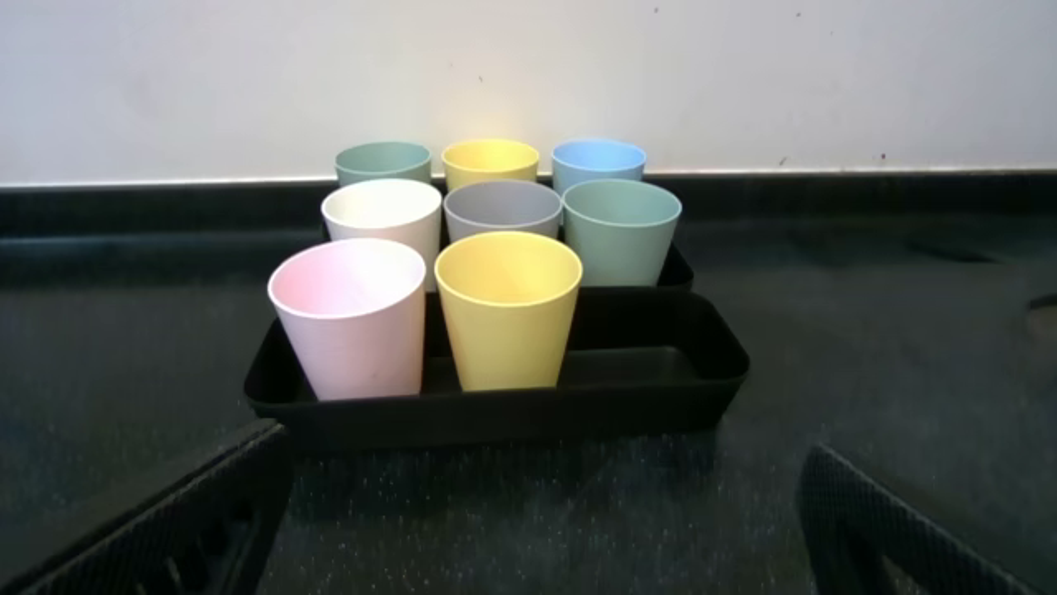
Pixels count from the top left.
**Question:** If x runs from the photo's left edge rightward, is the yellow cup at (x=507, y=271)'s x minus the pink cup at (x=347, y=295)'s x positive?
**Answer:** yes

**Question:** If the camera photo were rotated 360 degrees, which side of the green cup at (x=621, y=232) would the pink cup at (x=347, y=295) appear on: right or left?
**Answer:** left

